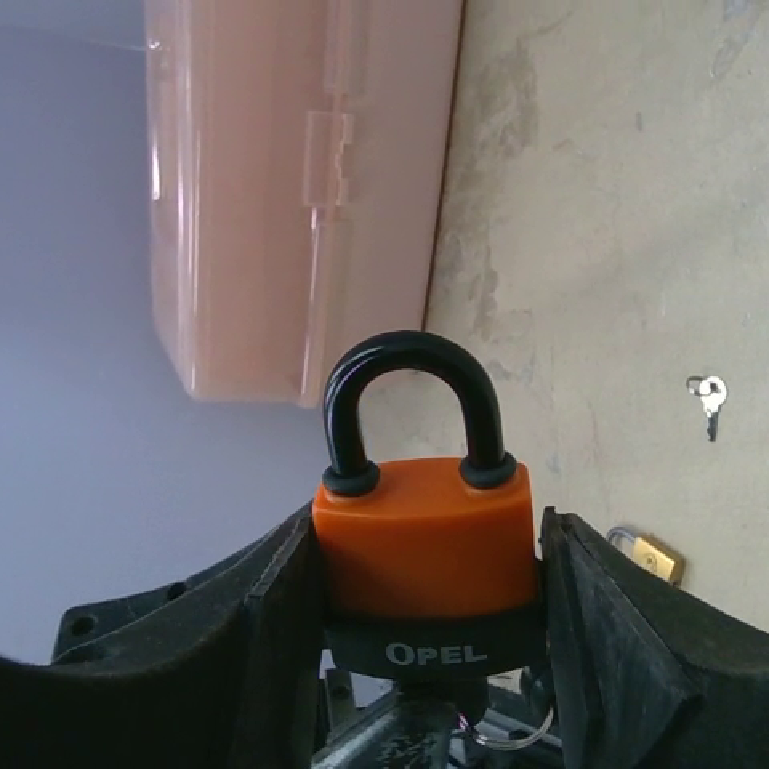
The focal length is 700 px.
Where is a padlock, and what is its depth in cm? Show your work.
Position in the image: (423, 521)
Opposite edges: (312, 517), (529, 495)
Apparent size = sqrt((529 - 312)^2 + (517 - 495)^2) = 218 px
Physical size: about 4.0 cm
Distance from the camera = focal length * physical size / apparent size = 700 * 4.0 / 218 = 12.8 cm
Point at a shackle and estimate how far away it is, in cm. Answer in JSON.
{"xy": [394, 351], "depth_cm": 11.9}
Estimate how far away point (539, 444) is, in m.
0.513
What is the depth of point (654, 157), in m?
0.397
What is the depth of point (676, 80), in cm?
37.8
